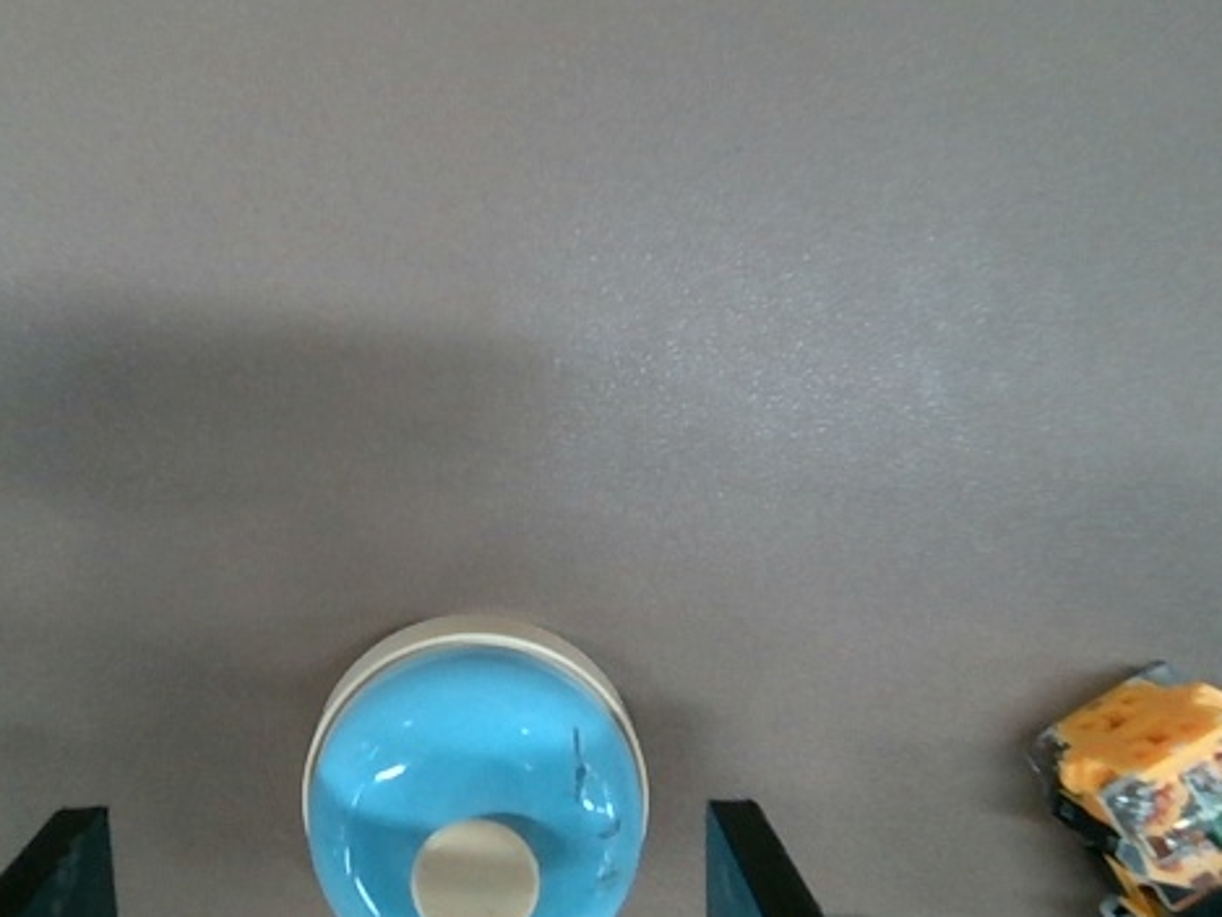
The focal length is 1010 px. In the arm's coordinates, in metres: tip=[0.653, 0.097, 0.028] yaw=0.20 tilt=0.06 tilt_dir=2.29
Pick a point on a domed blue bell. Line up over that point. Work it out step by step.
Domed blue bell: pixel (470, 806)
Spot straight below the gripper: (408, 821)
Offset right in the image ≈ 0.010 m
Offset up in the image ≈ 0.005 m
Image right, in the arm's axes = (cos(yaw), sin(yaw)) = (cos(0.20), sin(0.20)) = (0.980, 0.199)
Image up, in the arm's axes = (-sin(yaw), cos(yaw)) = (-0.199, 0.980)
Move = offset right × image right + offset up × image up = 0.010 × (0.980, 0.199) + 0.005 × (-0.199, 0.980) = (0.009, 0.007) m
Goal = tip + move = (0.653, 0.097) + (0.009, 0.007) = (0.662, 0.104) m
Length of the move = √(0.009² + 0.007²) = 0.011 m
Lined up already (within 0.02 m)? 0.011 < 0.02, so yes
